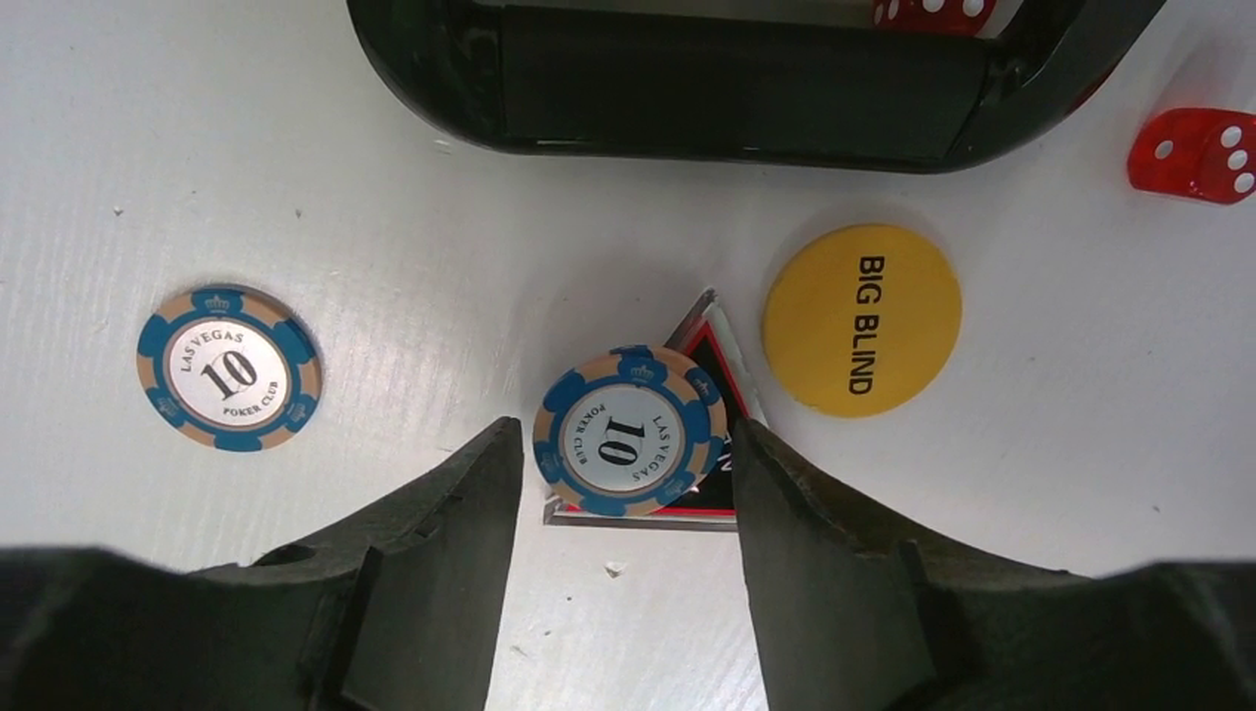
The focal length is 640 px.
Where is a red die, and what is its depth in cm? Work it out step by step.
Location: (1193, 154)
Opposite edges: (1188, 198), (1199, 108)
Size in the image = sqrt((1199 - 1188)^2 + (198 - 108)^2) = 91 px
True size ≈ 1.8 cm
Depth = focal length * true size / size in the image = 640 * 1.8 / 91 = 12.7 cm
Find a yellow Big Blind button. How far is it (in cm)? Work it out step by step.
Location: (865, 304)
Opposite edges: (770, 366), (953, 274)
Size in the image = sqrt((953 - 770)^2 + (366 - 274)^2) = 205 px
True size ≈ 4.7 cm
Depth = focal length * true size / size in the image = 640 * 4.7 / 205 = 14.7 cm
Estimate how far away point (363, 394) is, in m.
0.153
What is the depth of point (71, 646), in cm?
3.2
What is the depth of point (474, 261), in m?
0.144
